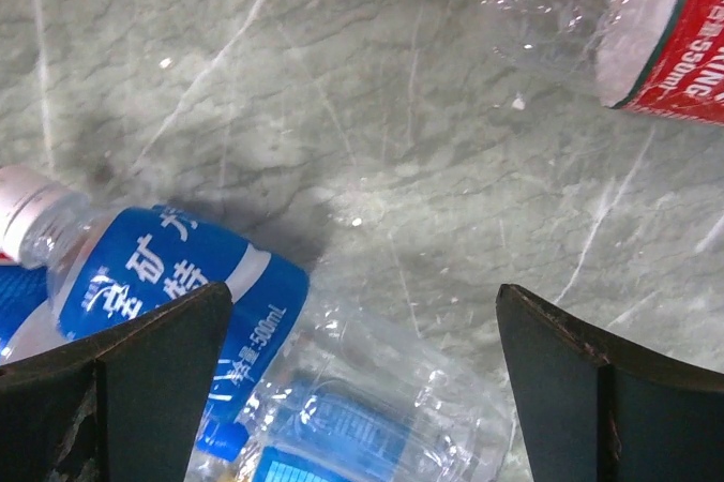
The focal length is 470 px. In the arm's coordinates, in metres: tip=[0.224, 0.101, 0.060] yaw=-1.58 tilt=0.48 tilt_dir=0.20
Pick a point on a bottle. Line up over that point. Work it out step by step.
Bottle: at (702, 50)
Going straight down, the gripper lands at: (381, 229)
Offset right in the image: about 0.088 m
Offset up in the image: about 0.072 m
Image right, in the arm's axes = (cos(yaw), sin(yaw)) = (cos(-1.58), sin(-1.58)) = (-0.009, -1.000)
Image up, in the arm's axes = (-sin(yaw), cos(yaw)) = (1.000, -0.009)
Move = offset right * image right + offset up * image up = 0.088 * (-0.009, -1.000) + 0.072 * (1.000, -0.009) = (0.071, -0.089) m
Target = tip + move = (0.224, 0.101) + (0.071, -0.089) = (0.295, 0.012) m
Distance to move = sqrt(0.071^2 + (-0.089)^2) = 0.114 m
Lined up to begin with (within 0.02 m)? 0.114 >= 0.02, so no
